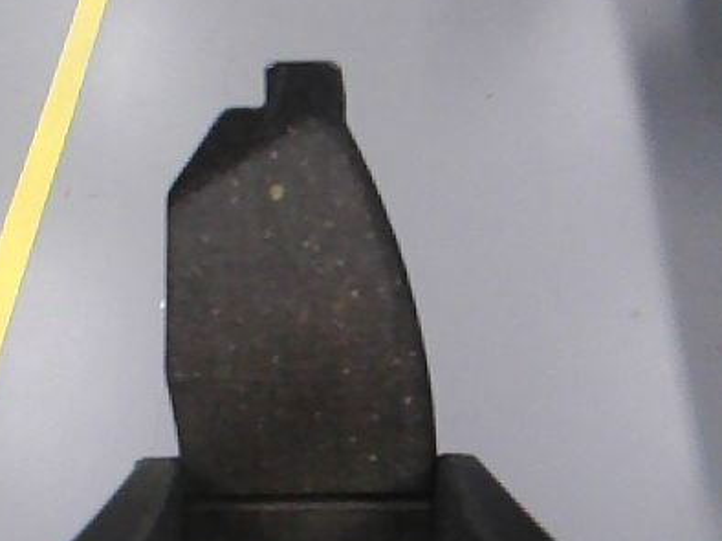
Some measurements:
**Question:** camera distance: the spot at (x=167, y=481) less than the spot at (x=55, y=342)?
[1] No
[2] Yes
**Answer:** [2] Yes

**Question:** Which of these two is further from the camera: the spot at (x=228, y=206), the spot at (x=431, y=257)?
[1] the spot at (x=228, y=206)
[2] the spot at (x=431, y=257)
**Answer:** [2] the spot at (x=431, y=257)

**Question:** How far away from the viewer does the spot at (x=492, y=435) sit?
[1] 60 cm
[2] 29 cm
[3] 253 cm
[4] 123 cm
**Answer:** [4] 123 cm

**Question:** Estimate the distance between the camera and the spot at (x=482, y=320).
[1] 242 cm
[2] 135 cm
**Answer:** [2] 135 cm

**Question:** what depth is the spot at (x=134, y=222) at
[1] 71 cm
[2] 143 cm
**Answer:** [2] 143 cm

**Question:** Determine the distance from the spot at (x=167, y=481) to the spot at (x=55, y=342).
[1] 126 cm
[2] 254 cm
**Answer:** [1] 126 cm

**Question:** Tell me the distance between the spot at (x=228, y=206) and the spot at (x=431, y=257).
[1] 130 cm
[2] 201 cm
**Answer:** [1] 130 cm

